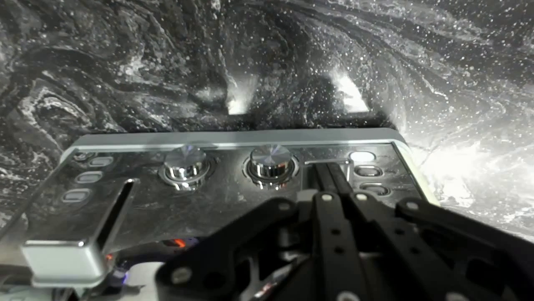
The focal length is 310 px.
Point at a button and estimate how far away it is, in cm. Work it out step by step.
Position in the image: (361, 157)
Opposite edges: (349, 156), (375, 156)
Size in pixels = 375 - 349 = 26 px
Real size ≈ 1.7 cm
Depth = focal length * real size / size in pixels = 310 * 1.7 / 26 = 20.3 cm
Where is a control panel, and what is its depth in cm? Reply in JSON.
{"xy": [217, 205], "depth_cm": 18.2}
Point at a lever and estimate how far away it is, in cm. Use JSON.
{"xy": [64, 261], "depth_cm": 12.9}
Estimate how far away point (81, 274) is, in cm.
13.3
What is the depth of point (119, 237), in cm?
15.9
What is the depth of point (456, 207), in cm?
30.1
